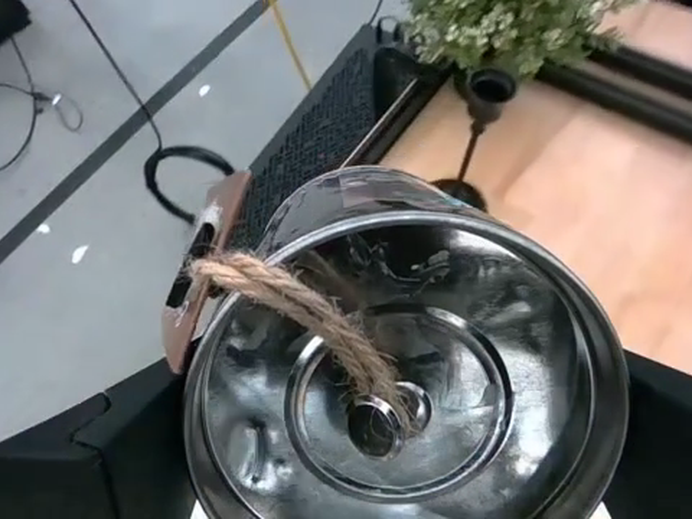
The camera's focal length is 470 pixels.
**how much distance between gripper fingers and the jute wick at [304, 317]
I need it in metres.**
0.040 metres

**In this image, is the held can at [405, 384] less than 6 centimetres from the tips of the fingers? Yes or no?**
yes

